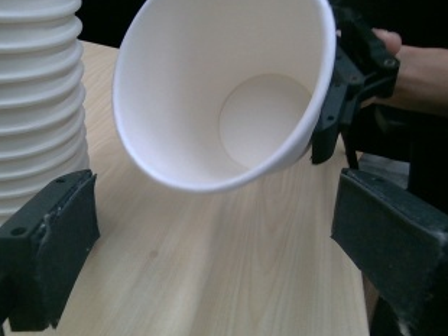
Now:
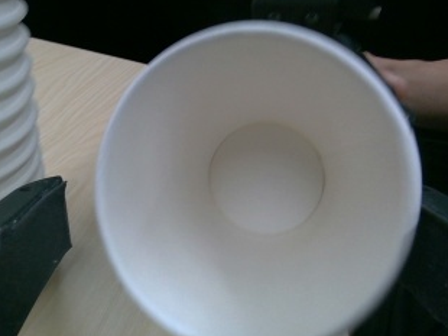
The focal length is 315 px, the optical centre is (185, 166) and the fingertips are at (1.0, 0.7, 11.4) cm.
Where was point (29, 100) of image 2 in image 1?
[78, 82]
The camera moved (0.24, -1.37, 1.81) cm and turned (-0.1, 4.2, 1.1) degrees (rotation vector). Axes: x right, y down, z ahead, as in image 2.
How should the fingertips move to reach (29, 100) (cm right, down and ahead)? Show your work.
Match in image 1: (78, 82)
Lens distortion: small
Corrected for the turn = (78, 82) rotated by (0.1, -4.2, -1.1) degrees = (50, 81)
Shift in x = 50 - 29 = 21 px
Pixels from centre = 50 - 185 = -135 px
Depth = (focal length · move right - pixels from centre · move ahead) / shift = (315 · 0.24 - (-135) · 1.81) / 21 = (75.6 - (-244.35)) / 21 = 319.95 / 21 = 15.2 cm
Right of the camera = (x - centre x) · depth / focal length = (29 - 185) · 15.2 / 315 = -7.5 cm
Down from the camera = (y - centre y) · depth / focal length = (100 - 166) · 15.2 / 315 = -3.2 cm
From the fingertips = (right, down, depth) - fingertips = (-7.5, -3.2, 15.2) - (1.0, 0.7, 11.4) = (-8.5, -3.9, 3.8) cm
Between the fingers? no
